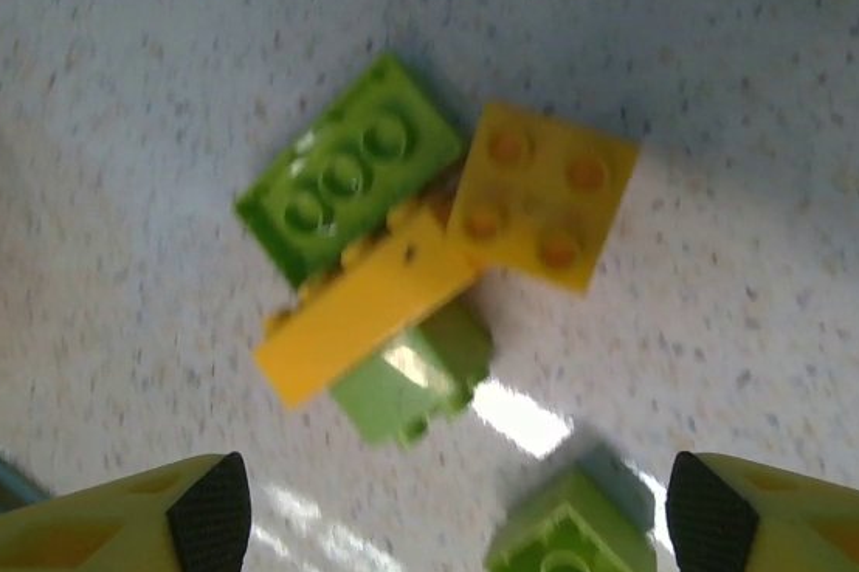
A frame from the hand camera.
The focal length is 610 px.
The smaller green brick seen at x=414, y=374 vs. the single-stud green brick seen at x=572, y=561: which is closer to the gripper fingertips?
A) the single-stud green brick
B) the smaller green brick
B
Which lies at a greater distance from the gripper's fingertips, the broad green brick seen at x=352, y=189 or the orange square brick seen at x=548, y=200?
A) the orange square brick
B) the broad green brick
B
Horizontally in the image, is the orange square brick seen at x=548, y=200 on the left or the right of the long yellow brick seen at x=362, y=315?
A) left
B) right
B
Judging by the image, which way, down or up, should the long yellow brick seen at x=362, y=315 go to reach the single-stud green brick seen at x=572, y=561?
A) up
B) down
B
